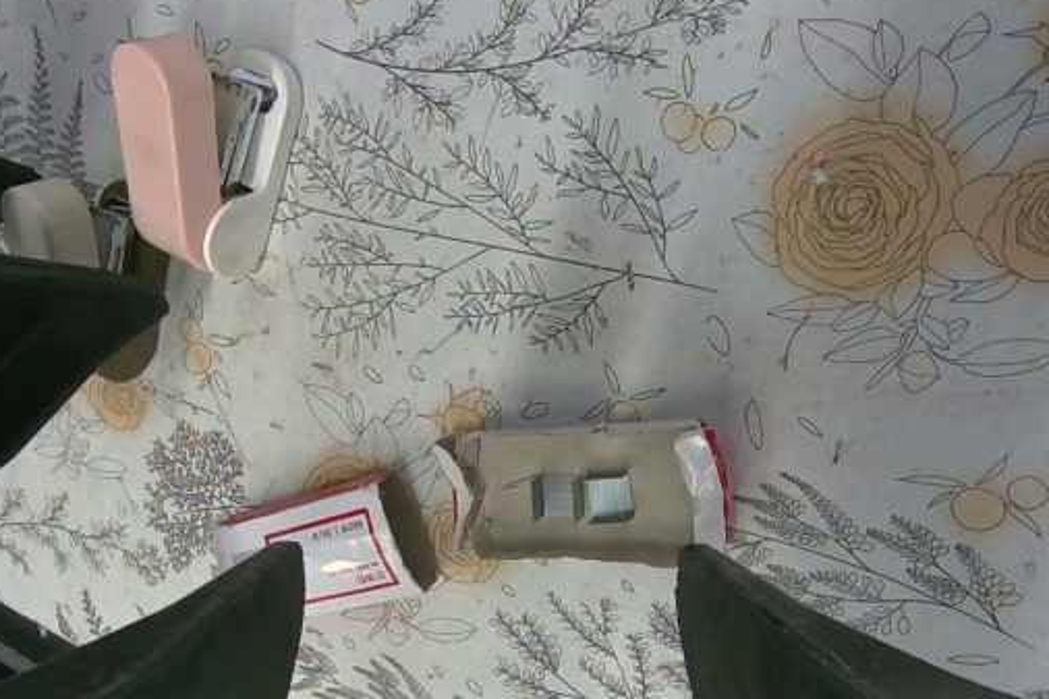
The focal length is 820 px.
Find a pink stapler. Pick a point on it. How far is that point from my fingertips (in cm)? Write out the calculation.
Where the fingertips would meet: at (488, 561), depth ~ 14.9 cm
Pink stapler: at (206, 189), depth ~ 22.9 cm
Ahead = object depth - fingertip depth = 22.9 - 14.9 = 8.0 cm
Right of the fingertips ~ -8.0 cm
Down from the fingertips ~ -9.5 cm
Straight-line distance = sqrt(ahead**2 + right**2 + down**2) = sqrt(8.0**2 + (-8.0)**2 + (-9.5)**2) = 14.8 cm
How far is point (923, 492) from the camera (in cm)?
19.6
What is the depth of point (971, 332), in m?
0.19
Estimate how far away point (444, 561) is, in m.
0.26
